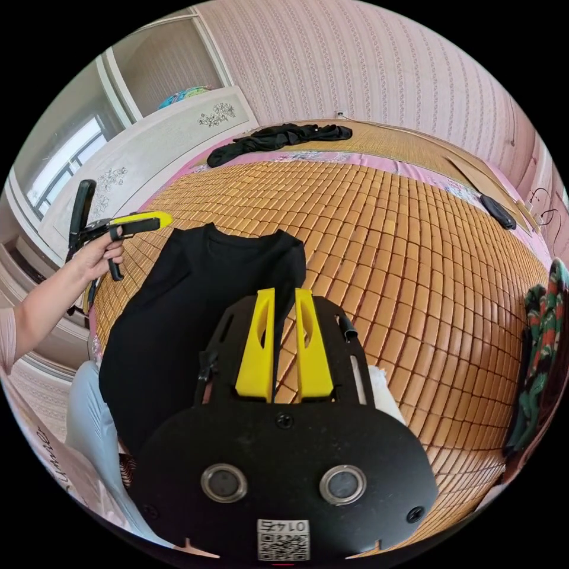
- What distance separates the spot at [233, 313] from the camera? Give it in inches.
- 3.6 inches
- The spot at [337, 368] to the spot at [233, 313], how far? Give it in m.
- 0.062 meters
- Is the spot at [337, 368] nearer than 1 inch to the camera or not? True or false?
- False
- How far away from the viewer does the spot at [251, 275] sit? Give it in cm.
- 23.7 centimeters
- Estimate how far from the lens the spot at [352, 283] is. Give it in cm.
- 19.7 centimeters
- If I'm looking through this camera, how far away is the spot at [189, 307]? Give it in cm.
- 23.7 centimeters
